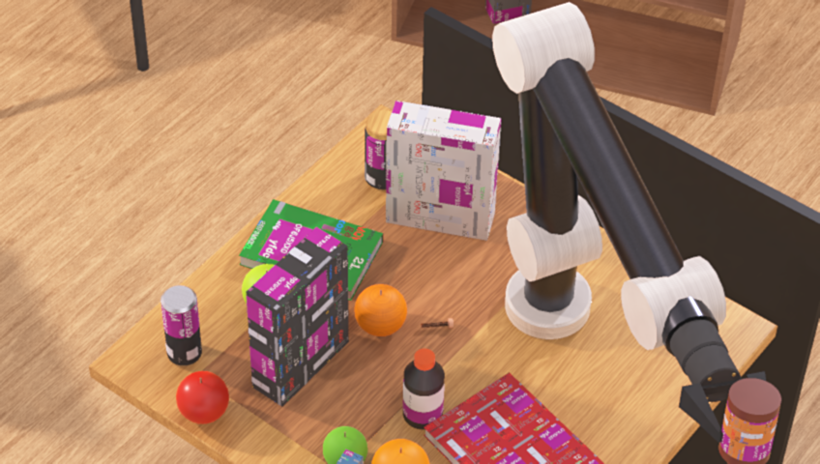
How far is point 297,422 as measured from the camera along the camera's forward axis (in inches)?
121.32

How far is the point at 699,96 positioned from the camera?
4.704m

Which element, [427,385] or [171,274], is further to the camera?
[171,274]

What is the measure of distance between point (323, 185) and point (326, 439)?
21.42 inches

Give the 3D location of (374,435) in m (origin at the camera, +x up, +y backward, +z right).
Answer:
(-0.299, -3.069, -0.052)

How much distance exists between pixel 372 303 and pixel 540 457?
350 mm

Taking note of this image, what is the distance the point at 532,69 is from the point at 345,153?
0.645 m

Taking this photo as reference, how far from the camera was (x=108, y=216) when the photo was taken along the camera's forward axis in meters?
4.455

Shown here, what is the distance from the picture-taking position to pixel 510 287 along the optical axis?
3214 millimetres

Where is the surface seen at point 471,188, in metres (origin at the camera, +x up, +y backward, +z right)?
(0.068, -3.241, 0.095)

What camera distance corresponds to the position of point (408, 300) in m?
3.240

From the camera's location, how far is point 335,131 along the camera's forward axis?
4.630 meters

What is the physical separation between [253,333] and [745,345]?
29.80 inches

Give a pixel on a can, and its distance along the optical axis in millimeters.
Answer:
(181, 325), 3070 millimeters

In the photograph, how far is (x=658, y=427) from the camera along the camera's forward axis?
308.5 centimetres

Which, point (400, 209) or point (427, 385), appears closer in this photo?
point (427, 385)

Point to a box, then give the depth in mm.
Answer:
(442, 169), 3225 mm

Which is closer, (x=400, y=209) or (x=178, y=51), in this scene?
(x=400, y=209)

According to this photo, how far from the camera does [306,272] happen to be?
2.980 metres
